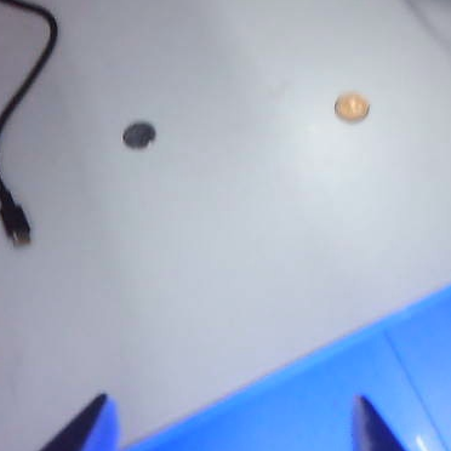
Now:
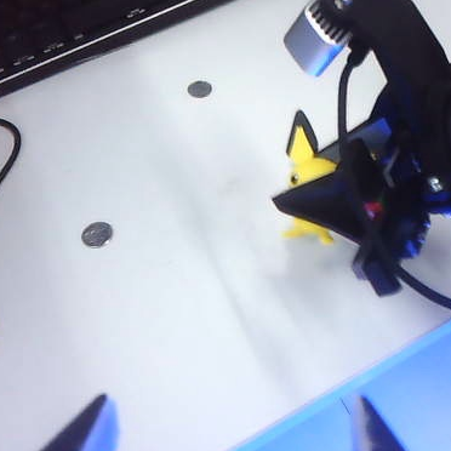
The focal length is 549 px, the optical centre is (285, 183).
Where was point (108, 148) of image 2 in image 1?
[151, 41]
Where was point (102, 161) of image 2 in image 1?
[145, 56]
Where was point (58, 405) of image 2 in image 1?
[100, 312]
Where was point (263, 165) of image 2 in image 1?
[323, 65]
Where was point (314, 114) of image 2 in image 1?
[383, 9]
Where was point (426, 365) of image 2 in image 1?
out of view
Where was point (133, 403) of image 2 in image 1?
[179, 314]
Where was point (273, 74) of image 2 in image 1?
out of view
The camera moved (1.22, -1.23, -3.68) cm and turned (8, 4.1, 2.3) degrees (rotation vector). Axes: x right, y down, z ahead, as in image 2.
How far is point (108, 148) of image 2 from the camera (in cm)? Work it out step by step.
Match in image 1: (151, 41)
Lens distortion: small
Without the rotation = (151, 41) rotated by (-8, -4.1, -2.3) degrees = (108, 125)
Disparity in y = 125 - 148 = -23 px
Pixels from centre = 125 - 183 = -58 px
Depth = (focal length * move down - pixels from centre * move ahead) / disparity = (549 * (-1.23) - (-58) * (-3.68)) / (-23) = (-675.27 - 213.44) / (-23) = -888.71 / (-23) = 38.6 cm
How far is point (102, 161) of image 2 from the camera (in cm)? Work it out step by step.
Match in image 1: (145, 56)
Lens distortion: small
Without the rotation = (145, 56) rotated by (-8, -4.1, -2.3) degrees = (102, 139)
Disparity in y = 139 - 161 = -22 px
Pixels from centre = 139 - 183 = -44 px
Depth = (focal length * move down - pixels from centre * move ahead) / disparity = (549 * (-1.23) - (-44) * (-3.68)) / (-22) = (-675.27 - 161.92) / (-22) = -837.19 / (-22) = 38.1 cm
